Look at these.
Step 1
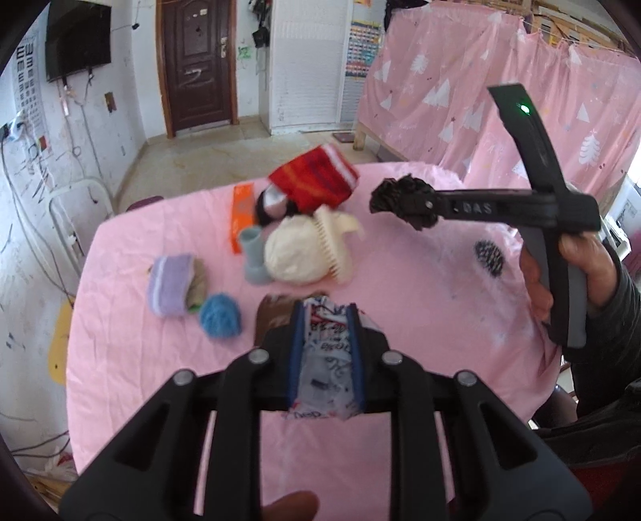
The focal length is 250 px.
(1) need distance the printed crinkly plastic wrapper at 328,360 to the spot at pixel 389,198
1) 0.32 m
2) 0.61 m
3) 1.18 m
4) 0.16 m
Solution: 4
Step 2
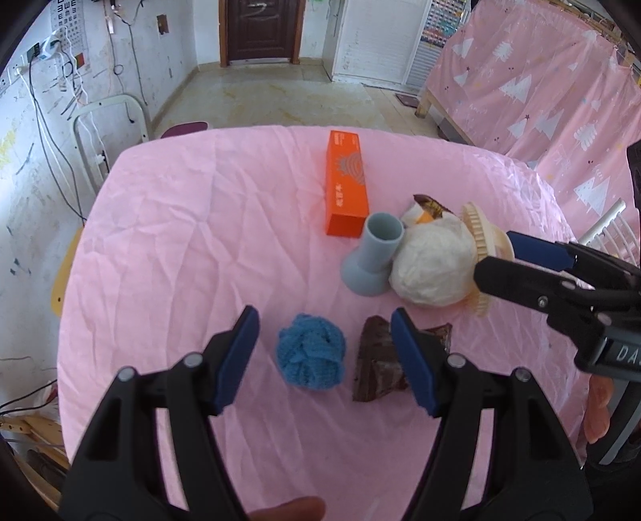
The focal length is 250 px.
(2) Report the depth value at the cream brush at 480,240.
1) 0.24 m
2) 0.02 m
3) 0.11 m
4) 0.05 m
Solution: 3
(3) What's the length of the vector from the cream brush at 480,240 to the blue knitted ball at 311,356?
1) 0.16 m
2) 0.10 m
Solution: 2
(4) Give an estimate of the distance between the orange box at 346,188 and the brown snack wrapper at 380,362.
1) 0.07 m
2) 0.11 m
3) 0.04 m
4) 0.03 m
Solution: 2
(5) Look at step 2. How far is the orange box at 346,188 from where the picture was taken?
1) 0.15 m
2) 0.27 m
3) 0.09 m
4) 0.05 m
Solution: 1
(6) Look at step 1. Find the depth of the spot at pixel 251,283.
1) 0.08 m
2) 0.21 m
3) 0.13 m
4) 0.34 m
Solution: 2
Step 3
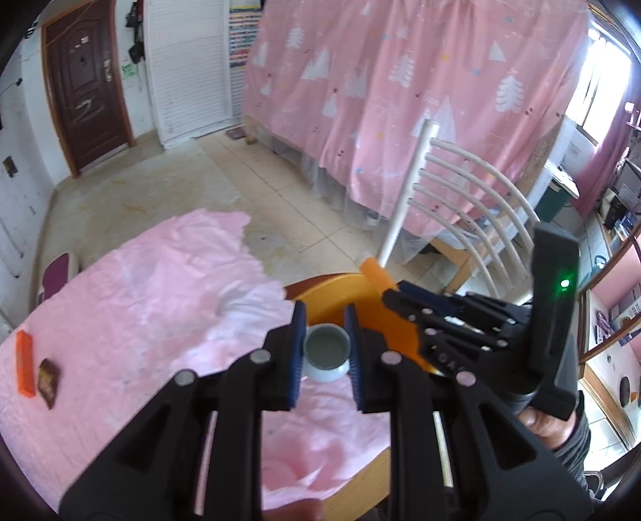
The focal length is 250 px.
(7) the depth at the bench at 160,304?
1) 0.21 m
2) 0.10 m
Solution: 1
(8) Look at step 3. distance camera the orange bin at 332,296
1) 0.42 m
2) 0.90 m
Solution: 1
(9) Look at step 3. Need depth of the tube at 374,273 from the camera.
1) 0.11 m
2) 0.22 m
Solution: 2
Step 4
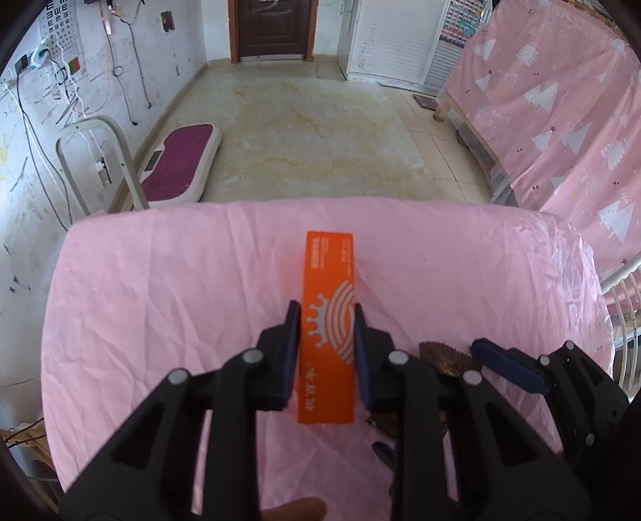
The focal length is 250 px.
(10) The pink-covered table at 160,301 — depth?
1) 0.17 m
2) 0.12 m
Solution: 2
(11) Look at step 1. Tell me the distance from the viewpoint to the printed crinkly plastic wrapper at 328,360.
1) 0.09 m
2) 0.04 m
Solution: 1
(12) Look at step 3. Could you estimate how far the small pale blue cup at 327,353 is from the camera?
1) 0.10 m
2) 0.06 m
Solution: 1
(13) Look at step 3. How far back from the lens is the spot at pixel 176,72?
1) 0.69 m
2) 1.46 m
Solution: 2
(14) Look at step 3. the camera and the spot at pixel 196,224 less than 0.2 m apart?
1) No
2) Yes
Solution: 1
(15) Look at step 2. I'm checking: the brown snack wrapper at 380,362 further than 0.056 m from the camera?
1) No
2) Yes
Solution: 2
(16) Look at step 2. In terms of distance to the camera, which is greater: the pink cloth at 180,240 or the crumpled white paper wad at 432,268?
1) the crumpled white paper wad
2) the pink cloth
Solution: 2
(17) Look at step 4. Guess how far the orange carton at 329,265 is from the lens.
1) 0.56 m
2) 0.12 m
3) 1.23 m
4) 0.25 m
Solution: 2
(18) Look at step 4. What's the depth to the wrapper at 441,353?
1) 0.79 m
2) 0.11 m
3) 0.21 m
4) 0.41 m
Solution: 2
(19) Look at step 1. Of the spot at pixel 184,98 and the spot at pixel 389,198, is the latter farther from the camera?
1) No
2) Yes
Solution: 1
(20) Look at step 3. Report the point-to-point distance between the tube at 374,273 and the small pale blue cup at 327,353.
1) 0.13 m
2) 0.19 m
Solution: 1
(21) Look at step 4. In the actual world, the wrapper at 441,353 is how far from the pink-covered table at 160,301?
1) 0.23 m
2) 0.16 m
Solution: 2
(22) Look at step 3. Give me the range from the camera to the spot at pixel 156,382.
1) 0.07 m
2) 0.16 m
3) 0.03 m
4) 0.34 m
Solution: 2
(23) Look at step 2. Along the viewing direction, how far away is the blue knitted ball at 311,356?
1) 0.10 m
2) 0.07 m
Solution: 1
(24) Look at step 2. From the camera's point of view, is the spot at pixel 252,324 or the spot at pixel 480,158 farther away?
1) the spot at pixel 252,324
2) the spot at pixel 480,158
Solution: 2
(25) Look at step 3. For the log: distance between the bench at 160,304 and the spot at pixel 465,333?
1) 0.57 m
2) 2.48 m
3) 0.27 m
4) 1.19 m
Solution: 3
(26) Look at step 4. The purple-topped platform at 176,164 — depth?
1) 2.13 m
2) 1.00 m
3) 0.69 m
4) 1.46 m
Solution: 2
